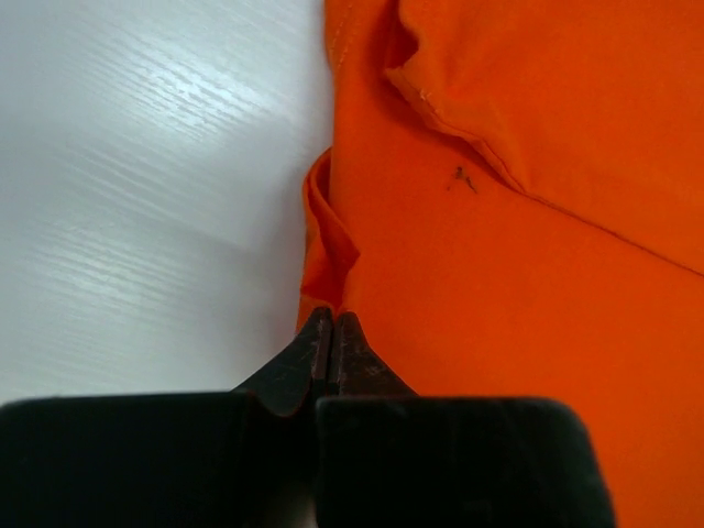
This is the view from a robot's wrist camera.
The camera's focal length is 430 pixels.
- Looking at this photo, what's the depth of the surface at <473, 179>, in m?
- about 0.19 meters
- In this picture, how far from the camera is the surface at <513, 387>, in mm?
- about 229 millimeters
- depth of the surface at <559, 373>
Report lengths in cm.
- about 24 centimeters
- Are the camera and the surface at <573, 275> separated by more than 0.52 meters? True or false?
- false
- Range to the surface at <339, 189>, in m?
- about 0.18 meters
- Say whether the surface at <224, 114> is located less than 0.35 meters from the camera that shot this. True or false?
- true
